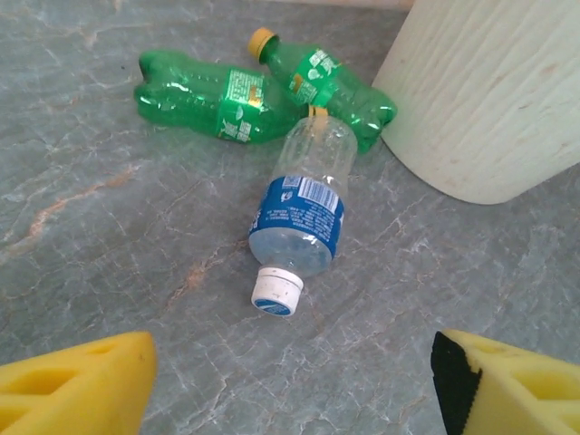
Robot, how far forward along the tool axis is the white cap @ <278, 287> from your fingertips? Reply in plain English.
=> 11 cm more.
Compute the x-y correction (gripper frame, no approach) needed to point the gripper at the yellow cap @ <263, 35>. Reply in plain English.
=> Shift 3 cm to the left and 8 cm up.
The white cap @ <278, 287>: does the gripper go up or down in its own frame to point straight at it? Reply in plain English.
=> For pointing at the white cap @ <278, 287>, the required vertical shift in the gripper's frame is down.
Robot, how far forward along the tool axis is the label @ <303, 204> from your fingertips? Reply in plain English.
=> 15 cm more.
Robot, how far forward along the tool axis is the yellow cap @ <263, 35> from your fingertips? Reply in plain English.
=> 33 cm more.
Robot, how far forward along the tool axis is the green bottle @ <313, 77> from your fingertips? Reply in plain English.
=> 28 cm more.
